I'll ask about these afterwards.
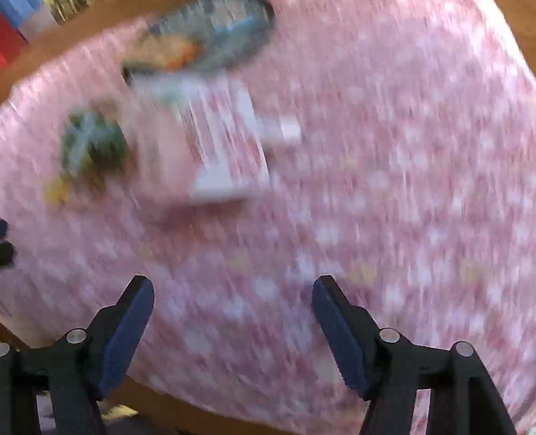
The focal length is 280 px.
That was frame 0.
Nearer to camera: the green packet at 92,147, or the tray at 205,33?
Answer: The green packet is closest.
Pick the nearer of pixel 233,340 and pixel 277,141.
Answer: Closer: pixel 233,340
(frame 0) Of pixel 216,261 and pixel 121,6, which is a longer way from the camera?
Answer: Pixel 121,6 is further.
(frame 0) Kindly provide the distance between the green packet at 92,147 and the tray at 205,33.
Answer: Around 185 mm, point to point.
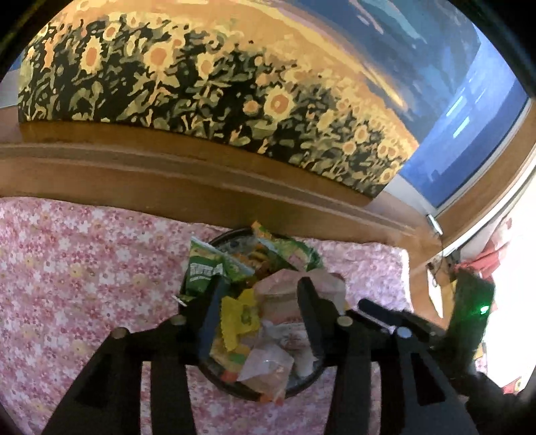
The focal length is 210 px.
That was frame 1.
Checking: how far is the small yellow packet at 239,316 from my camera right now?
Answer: I'd say 136 mm.
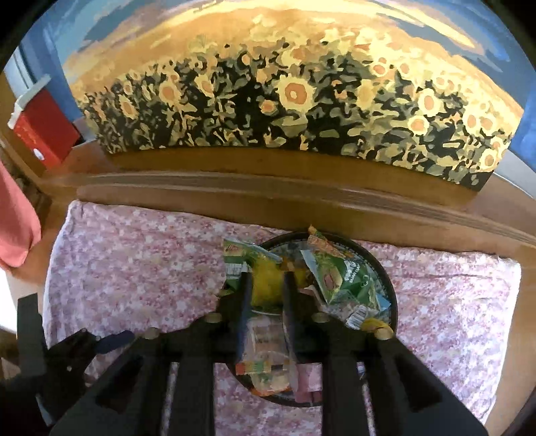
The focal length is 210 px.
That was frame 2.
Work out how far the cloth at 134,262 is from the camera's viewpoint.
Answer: Depth: 223 mm.
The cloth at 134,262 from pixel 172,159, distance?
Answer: Approximately 142 mm.
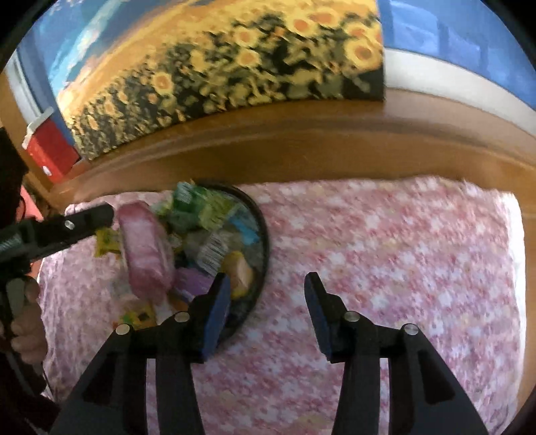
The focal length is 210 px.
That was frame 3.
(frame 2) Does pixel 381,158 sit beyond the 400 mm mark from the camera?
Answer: No
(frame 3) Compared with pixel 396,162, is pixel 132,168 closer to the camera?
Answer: No
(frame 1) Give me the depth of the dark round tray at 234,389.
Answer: The camera is 127 mm from the dark round tray at 234,389.
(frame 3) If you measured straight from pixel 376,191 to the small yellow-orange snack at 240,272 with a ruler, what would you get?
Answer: Estimated: 126 mm.
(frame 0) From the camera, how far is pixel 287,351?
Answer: That's 115 mm.
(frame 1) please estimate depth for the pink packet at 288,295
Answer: Maybe 142 mm.
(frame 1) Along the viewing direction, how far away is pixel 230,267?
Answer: Looks like 157 mm.
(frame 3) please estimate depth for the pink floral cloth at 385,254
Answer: I'd say 144 mm.
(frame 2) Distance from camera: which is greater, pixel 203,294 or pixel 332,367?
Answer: Pixel 203,294.
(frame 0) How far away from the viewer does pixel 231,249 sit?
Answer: It's 150 mm away.
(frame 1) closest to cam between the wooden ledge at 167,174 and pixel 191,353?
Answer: That's pixel 191,353.
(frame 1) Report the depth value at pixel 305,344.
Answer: 140 mm.
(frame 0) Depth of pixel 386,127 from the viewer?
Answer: It's 160 mm away.
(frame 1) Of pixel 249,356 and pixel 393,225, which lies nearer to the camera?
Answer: Pixel 249,356 is closer.
